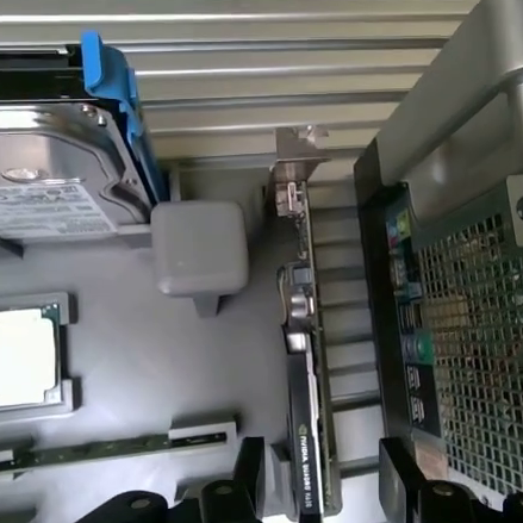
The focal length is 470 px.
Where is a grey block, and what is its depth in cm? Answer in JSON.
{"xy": [199, 250], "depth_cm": 14.2}
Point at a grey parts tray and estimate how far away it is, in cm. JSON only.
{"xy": [111, 288], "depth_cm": 27.1}
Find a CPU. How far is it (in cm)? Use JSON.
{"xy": [16, 357], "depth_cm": 24.6}
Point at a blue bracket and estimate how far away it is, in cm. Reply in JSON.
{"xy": [107, 73], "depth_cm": 13.3}
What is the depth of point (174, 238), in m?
0.142
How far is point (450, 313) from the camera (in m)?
0.219
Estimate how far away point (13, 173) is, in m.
0.164
